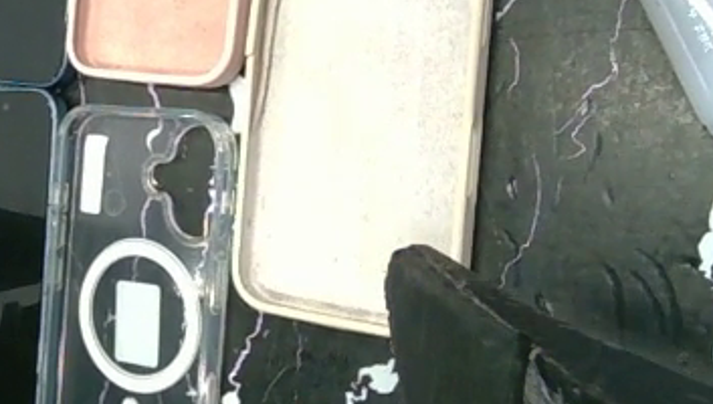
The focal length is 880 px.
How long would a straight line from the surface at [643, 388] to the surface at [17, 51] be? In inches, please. 11.9 inches or so.
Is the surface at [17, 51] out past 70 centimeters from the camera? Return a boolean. False
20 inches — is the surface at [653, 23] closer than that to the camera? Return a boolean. True
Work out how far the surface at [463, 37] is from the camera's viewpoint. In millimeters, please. It's 265 millimeters away.
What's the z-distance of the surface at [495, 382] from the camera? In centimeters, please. The surface at [495, 382] sits about 10.4 centimeters away.
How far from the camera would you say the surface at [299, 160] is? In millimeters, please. Somewhere near 287 millimeters.
